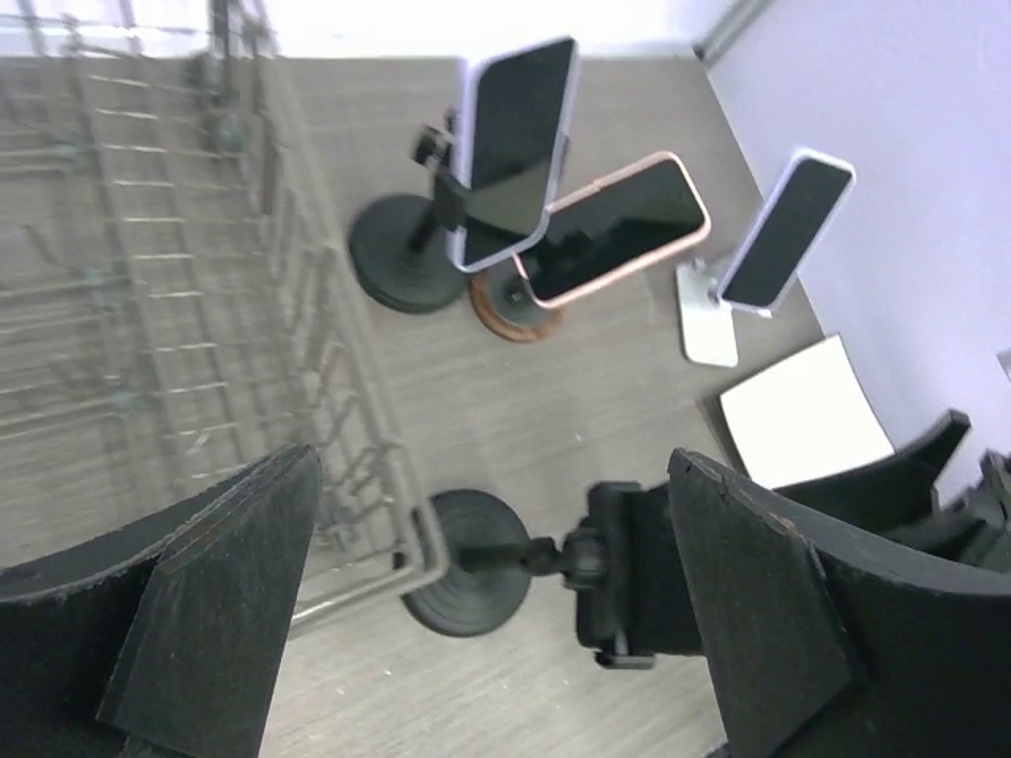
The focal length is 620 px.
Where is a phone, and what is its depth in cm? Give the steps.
Pixel: (643, 213)
Edges: (519, 272), (695, 190)
Apparent size = sqrt((695 - 519)^2 + (272 - 190)^2) = 194 px
Actual size: about 15.0 cm
Distance = focal length * actual size / apparent size = 620 * 15.0 / 194 = 47.9 cm
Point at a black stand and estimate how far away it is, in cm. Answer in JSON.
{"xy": [405, 272], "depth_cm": 52.5}
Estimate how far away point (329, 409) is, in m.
0.48
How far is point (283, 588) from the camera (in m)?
0.12
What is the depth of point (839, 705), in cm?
7.6
